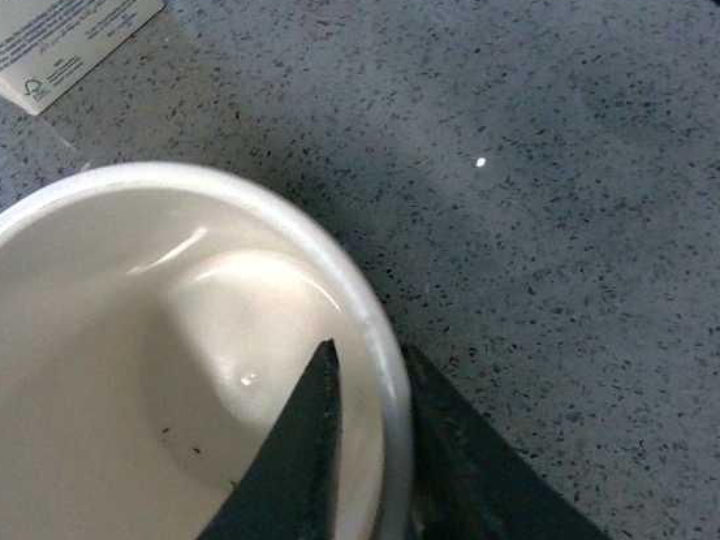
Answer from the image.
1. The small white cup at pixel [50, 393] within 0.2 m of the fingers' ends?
yes
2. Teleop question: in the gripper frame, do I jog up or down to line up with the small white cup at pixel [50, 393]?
down
